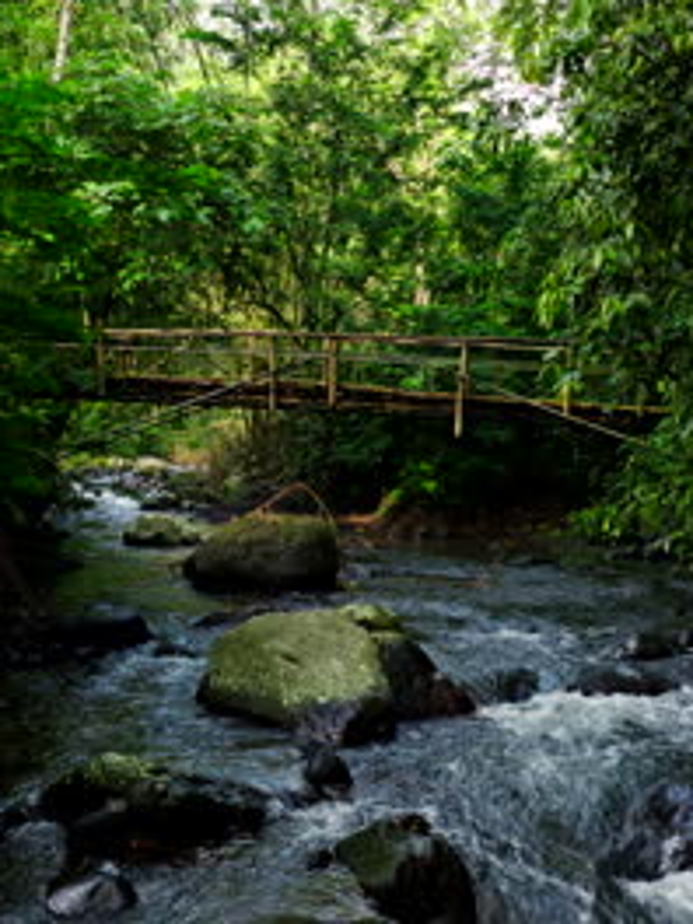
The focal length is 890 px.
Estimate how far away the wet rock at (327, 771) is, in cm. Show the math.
Edge pixels: (326, 746), (326, 798)
Actual size ≈ 29.7 cm
Size in pixels = 798 - 746 = 52 px
Distance = focal length × actual size / size in pixels = 890 × 29.7 / 52 = 508.3 cm
